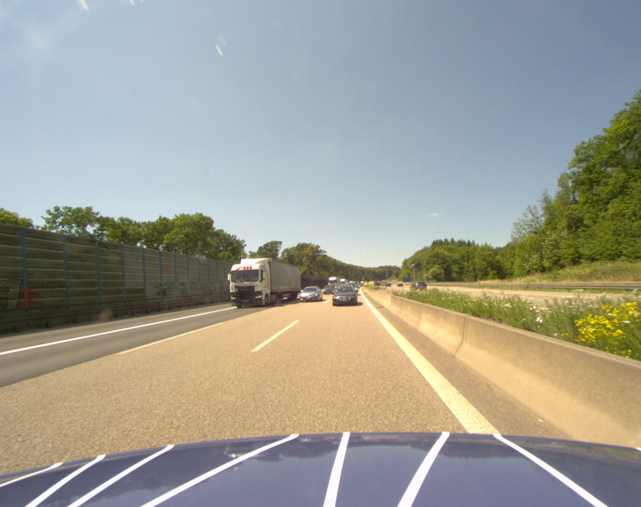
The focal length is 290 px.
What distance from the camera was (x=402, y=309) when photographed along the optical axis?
468 inches

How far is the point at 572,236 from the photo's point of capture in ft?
115

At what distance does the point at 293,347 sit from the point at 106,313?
15.3 metres

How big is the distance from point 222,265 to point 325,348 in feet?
104

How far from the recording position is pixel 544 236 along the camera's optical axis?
45373mm

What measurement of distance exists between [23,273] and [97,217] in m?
46.7

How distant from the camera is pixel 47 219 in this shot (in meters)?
54.3

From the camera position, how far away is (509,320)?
4.80m

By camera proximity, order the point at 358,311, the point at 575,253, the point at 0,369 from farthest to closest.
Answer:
the point at 575,253, the point at 358,311, the point at 0,369

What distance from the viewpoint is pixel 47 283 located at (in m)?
16.5

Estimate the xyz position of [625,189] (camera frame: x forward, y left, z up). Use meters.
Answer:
(30.58, -34.03, 7.12)

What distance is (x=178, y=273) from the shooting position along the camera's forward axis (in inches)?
1093

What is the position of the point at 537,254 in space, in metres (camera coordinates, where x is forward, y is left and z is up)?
(39.96, -31.55, -0.14)

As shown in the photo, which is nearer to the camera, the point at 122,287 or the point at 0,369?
the point at 0,369

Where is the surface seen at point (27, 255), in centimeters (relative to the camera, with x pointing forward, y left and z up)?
(1576, 1410, -26)

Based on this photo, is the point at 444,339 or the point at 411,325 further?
the point at 411,325

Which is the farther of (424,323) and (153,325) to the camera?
(153,325)

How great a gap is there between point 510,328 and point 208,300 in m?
28.9

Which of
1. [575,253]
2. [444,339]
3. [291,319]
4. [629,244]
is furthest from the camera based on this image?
[575,253]

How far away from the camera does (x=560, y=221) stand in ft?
152

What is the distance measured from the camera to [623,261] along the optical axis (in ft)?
89.7

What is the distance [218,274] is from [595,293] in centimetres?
3701

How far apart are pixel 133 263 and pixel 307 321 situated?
1595 centimetres
